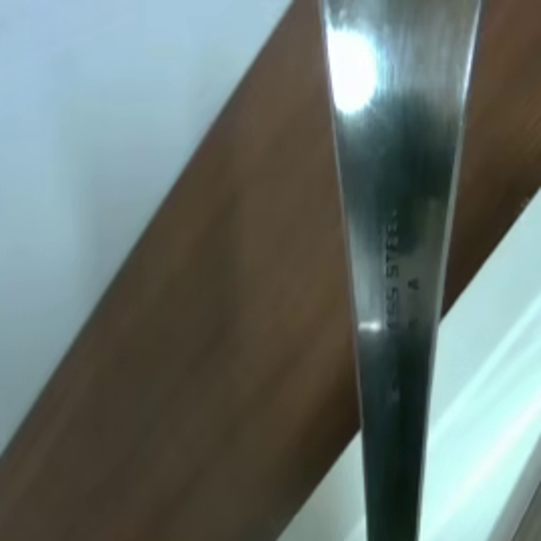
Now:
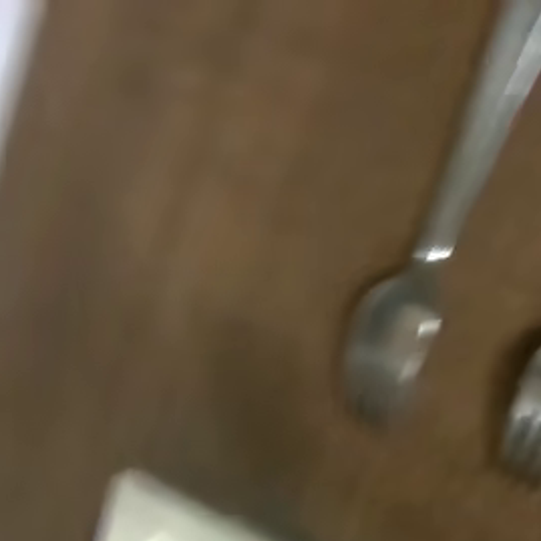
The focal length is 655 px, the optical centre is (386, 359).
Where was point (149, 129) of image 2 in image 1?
out of view
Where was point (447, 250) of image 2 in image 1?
out of view
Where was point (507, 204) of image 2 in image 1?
out of view
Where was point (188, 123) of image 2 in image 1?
out of view
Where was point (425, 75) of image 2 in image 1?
out of view
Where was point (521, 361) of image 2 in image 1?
out of view
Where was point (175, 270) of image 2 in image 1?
out of view
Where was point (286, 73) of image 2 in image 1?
out of view
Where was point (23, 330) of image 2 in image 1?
out of view
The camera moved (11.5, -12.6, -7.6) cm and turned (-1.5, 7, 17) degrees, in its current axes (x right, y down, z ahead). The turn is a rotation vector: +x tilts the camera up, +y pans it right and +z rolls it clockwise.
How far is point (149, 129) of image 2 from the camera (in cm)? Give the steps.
Same point in image 1: out of view, so can't triangulate
Estimated depth: about 27.9 cm
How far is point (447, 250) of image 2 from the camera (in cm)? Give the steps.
Same point in image 1: out of view, so can't triangulate
Estimated depth: about 24.1 cm
